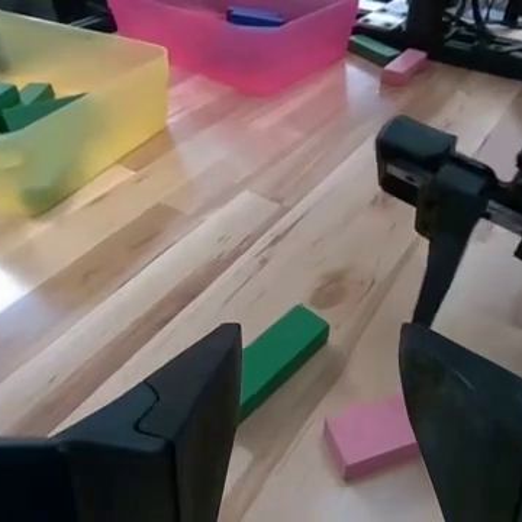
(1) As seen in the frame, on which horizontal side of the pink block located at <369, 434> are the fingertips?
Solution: left
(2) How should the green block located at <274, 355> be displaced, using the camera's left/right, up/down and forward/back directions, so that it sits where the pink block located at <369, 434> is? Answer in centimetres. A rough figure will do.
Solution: right 4 / down 3 / back 2
